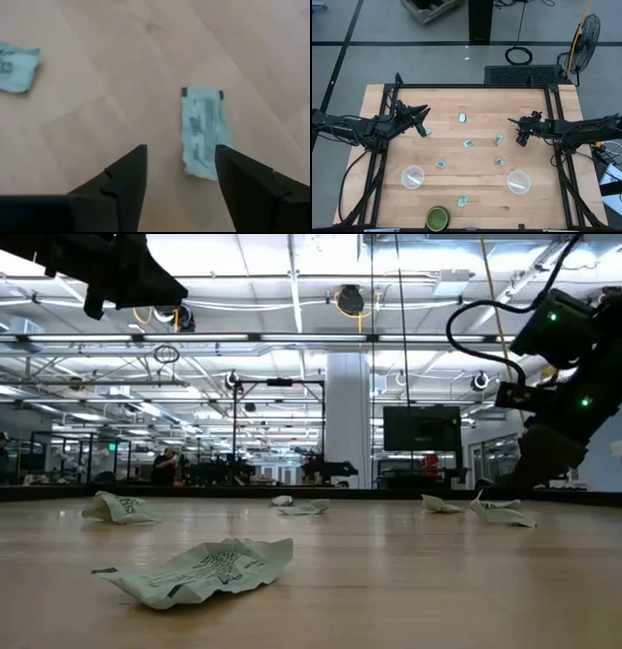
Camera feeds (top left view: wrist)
The forward distance from the fingertips along the gripper's pointing direction to the packet at x=204, y=131 is three centimetres.
The horizontal offset in the image from the tool tip to the packet at x=204, y=131 is two centimetres to the right.
